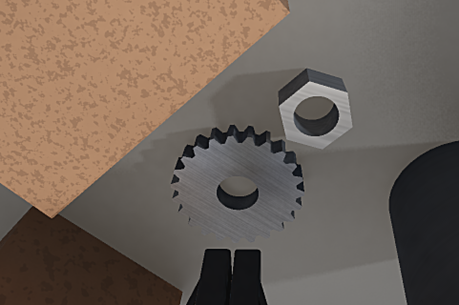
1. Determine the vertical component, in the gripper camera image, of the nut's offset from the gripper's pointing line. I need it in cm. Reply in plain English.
In the gripper's frame, the nut sits relative to its pointing line, up or down, at 2.8 centimetres up.
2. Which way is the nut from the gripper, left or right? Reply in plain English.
Relative to my fingers, the nut is on my right.
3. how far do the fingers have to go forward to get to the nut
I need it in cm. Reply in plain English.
To be level with the nut, the gripper must still advance 2.8 centimetres.
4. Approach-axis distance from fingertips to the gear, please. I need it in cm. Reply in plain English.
Depth-wise, along the approach, the gear lies in front of the fingers by 2.6 centimetres.
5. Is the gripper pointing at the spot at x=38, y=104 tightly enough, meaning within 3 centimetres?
no
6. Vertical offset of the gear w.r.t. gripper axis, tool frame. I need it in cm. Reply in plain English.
From the hand camera's perspective, the gear is offset from the gripper centerline by 1.6 centimetres up.
